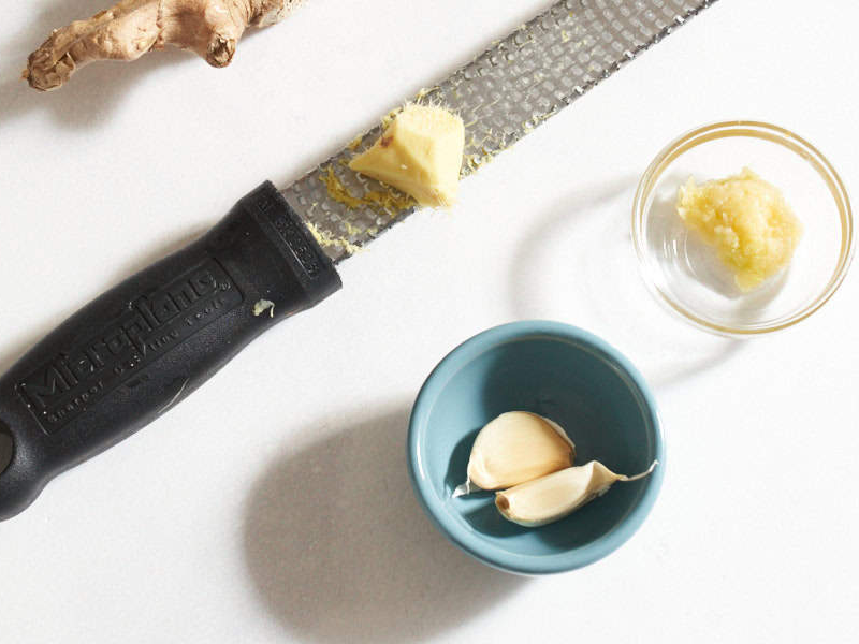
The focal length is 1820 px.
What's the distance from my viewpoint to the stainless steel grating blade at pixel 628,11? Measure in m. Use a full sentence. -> The depth of the stainless steel grating blade at pixel 628,11 is 0.520 meters.
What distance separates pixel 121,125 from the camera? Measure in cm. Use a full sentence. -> Pixel 121,125 is at a depth of 52.3 centimeters.
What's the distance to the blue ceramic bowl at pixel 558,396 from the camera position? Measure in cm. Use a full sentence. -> The estimated depth of the blue ceramic bowl at pixel 558,396 from the camera is 50.5 centimeters.
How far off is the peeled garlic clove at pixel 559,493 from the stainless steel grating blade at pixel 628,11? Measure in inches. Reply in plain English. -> Straight-line distance, the stainless steel grating blade at pixel 628,11 to the peeled garlic clove at pixel 559,493: 5.5 inches.
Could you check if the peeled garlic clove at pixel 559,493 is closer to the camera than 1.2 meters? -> yes
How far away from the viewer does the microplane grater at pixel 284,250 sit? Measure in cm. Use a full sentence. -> From the viewpoint of this photo, the microplane grater at pixel 284,250 is 48.6 centimeters away.
